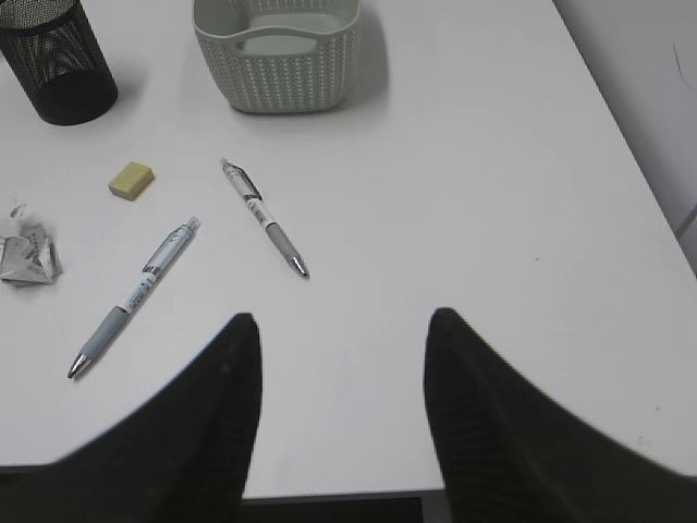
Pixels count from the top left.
(1) Is the gap between the camera and the pen holder near (61, 61) smaller than 250 mm? Answer in JSON.
Solution: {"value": false}
(2) Hey, which is nearer the camera, the spot at pixel (369, 391) or the basket near (281, 55)? Answer in JSON.
Solution: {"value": "spot at pixel (369, 391)"}
(3) The pen holder near (61, 61) to the basket near (281, 55), how far, in millimetres? No need to be exact. Answer in JSON.
Solution: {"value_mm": 193}
(4) From the camera's point of view, is the waste paper near (25, 252) or the spot at pixel (240, 165) farther away? Answer in JSON.
Solution: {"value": "spot at pixel (240, 165)"}
(5) How far off is the spot at pixel (294, 299) from the waste paper near (25, 252), in millimetres? No need to be exact. Answer in JSON.
Solution: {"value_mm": 203}
